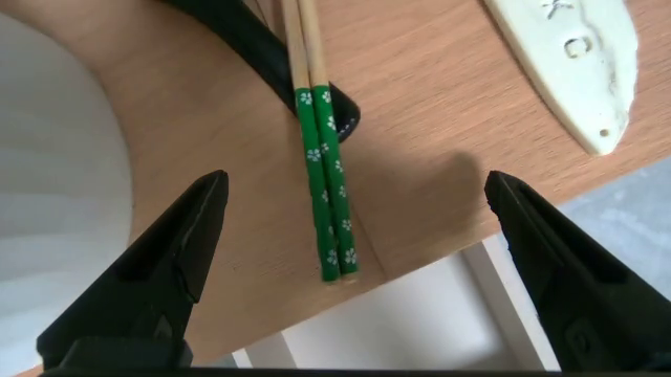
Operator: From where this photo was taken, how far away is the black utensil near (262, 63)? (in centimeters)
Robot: About 15.9 cm from the camera.
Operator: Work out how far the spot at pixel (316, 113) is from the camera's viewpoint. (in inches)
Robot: The spot at pixel (316, 113) sits about 5.9 in away.
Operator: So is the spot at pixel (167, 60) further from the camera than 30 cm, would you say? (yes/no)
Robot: No.
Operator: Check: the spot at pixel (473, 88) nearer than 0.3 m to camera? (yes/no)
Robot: Yes.
